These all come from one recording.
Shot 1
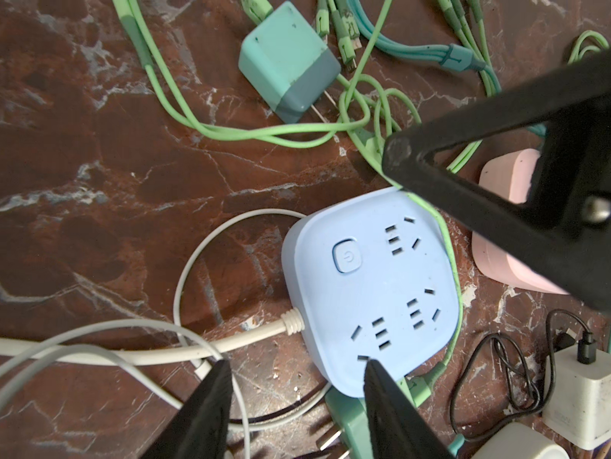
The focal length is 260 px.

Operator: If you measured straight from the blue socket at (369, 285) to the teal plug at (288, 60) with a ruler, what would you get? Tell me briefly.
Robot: Just about 124 mm.
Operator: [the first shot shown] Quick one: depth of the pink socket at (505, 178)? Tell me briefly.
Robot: About 198 mm from the camera.
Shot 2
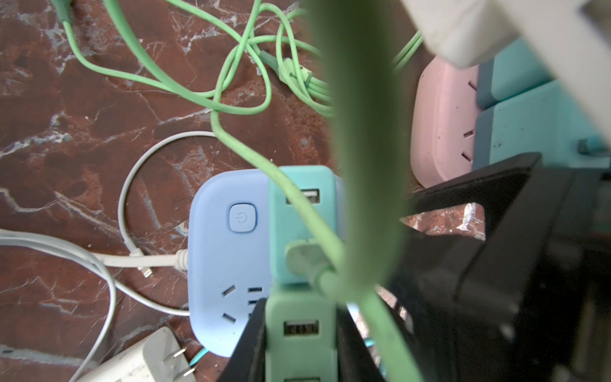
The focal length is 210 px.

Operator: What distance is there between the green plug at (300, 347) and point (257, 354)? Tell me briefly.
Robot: 15 mm
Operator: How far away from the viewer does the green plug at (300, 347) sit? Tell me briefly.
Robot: 74 mm, roughly.
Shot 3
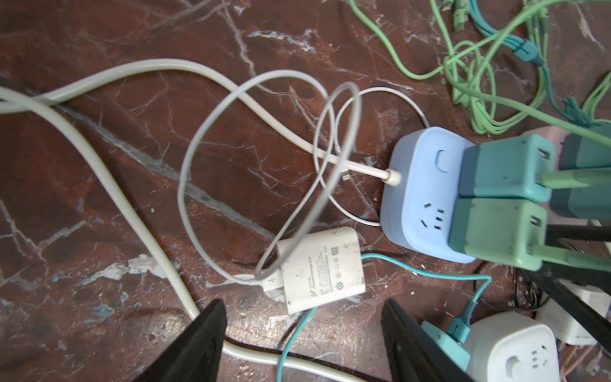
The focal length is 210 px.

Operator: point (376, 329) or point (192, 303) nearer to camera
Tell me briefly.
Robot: Looks like point (192, 303).
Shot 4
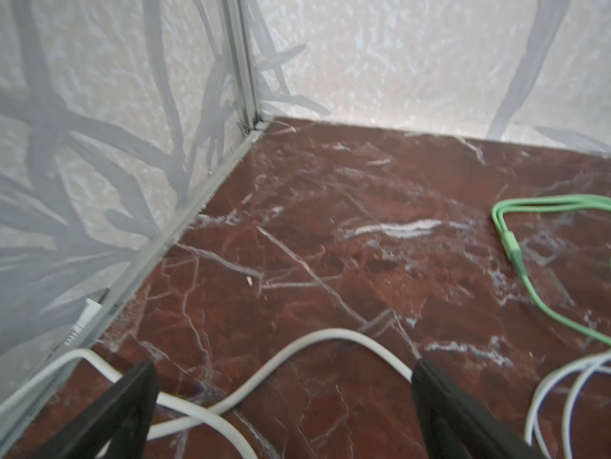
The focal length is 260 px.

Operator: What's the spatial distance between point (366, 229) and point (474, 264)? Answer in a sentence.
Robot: It comes to 96 mm.
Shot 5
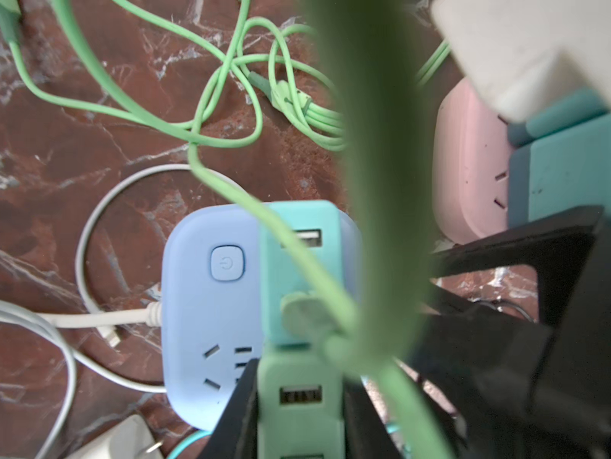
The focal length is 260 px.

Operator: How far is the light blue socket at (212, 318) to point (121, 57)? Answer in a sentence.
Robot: I get 156 mm.
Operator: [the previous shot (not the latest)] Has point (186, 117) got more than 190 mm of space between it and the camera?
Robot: Yes.
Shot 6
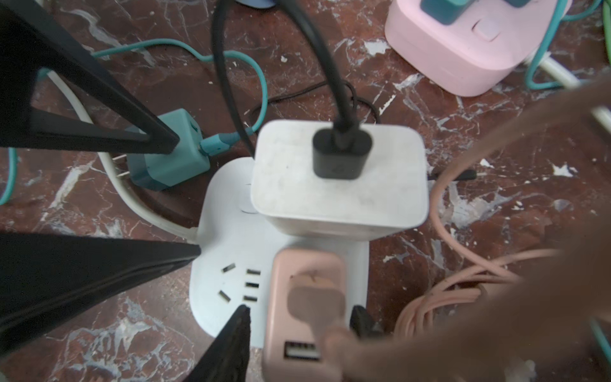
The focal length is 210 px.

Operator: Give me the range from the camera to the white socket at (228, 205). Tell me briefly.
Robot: Estimated at 128 mm.
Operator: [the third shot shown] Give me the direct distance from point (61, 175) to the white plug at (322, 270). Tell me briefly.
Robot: Approximately 176 mm.
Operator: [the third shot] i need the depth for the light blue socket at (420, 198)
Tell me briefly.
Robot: Maybe 169 mm.
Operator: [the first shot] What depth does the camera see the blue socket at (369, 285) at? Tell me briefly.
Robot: Maybe 142 mm.
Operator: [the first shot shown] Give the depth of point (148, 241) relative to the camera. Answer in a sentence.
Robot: I'd estimate 135 mm.
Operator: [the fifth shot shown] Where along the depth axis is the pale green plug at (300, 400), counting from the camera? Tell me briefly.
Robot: Somewhere near 76 mm.
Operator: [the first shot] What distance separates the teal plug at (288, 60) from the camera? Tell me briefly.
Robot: 140 mm.
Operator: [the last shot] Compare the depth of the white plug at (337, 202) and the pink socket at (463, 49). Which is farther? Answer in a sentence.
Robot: The pink socket is more distant.
